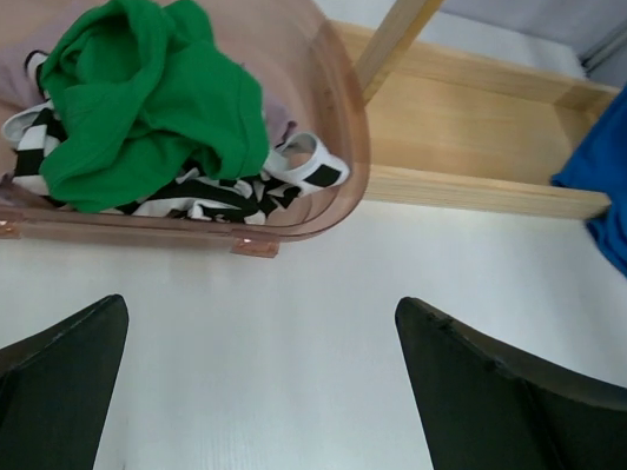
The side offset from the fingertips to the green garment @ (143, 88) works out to 0.089 m to the left.
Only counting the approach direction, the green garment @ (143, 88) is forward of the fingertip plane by 0.206 m.
